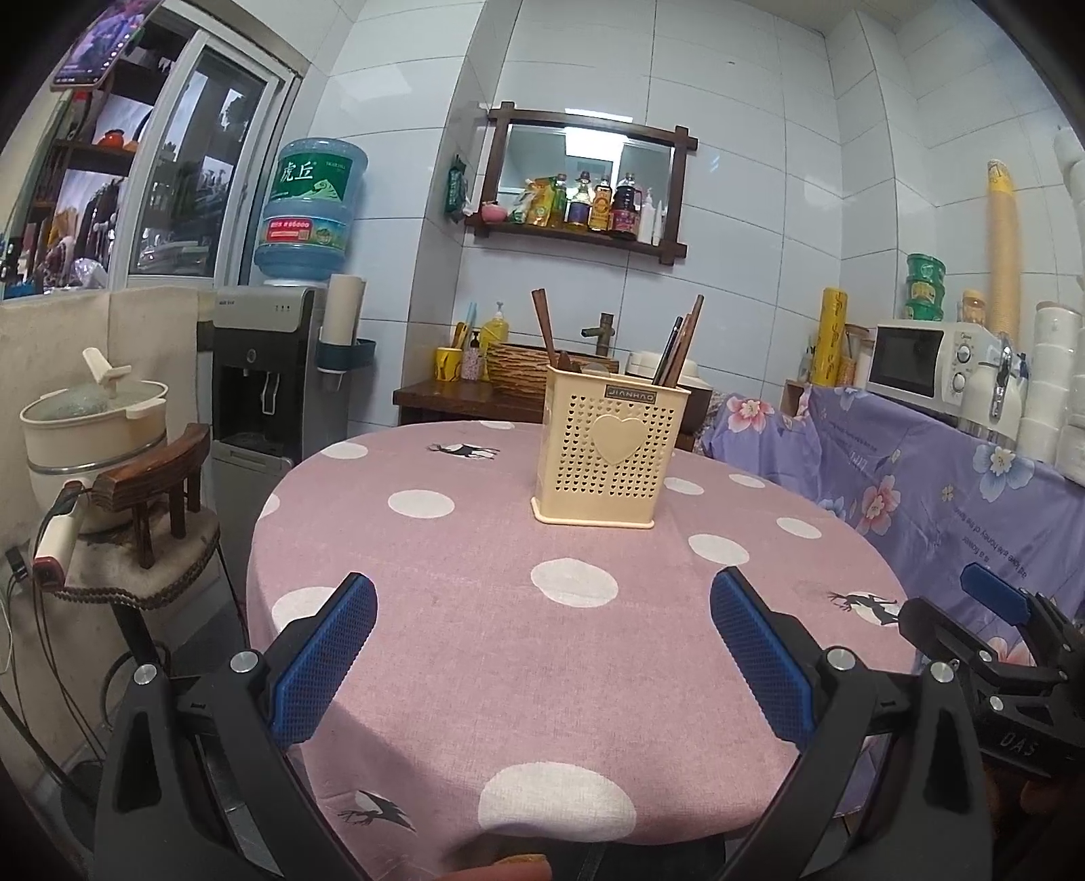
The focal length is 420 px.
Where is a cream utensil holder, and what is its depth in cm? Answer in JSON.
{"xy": [608, 429], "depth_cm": 39.9}
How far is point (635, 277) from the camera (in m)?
1.347
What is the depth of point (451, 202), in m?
1.050
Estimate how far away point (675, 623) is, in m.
0.283
